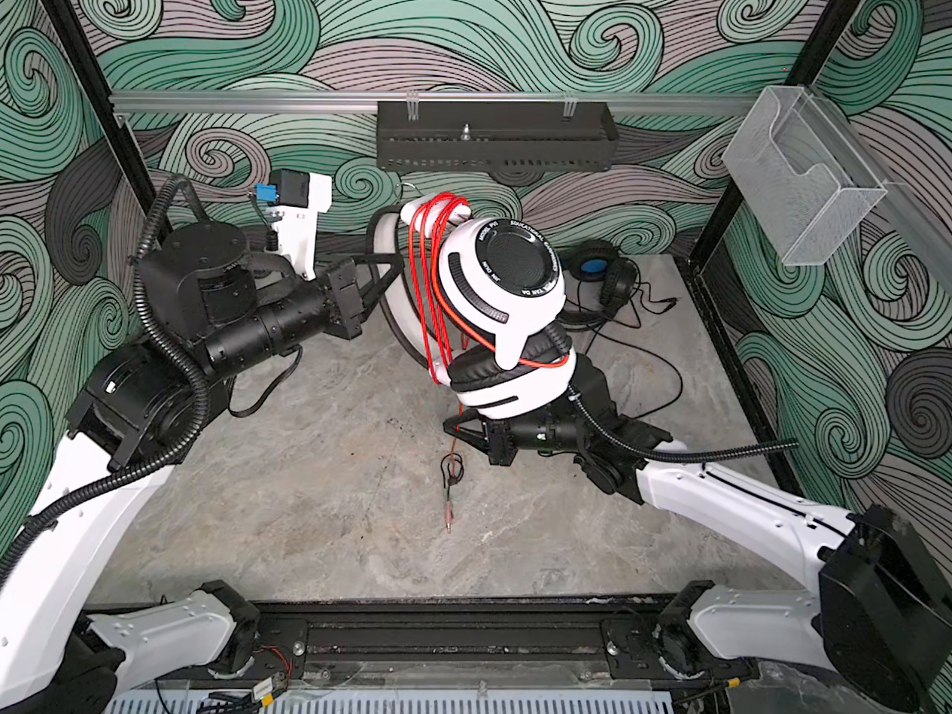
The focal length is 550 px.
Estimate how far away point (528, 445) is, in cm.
69.1
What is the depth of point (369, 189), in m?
1.16
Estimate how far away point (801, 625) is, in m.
0.49
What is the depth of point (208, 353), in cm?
41.2
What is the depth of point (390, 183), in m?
1.15
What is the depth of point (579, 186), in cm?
115.3
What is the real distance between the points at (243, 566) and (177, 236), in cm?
62.9
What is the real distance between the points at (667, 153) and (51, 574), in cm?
114.8
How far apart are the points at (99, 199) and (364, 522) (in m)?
0.74
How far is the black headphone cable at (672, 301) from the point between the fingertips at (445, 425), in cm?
67.7
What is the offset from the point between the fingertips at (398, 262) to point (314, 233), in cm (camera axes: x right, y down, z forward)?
-6.9, -1.8, -7.6
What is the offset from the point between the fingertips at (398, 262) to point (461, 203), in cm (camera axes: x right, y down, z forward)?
5.3, -3.9, -9.8
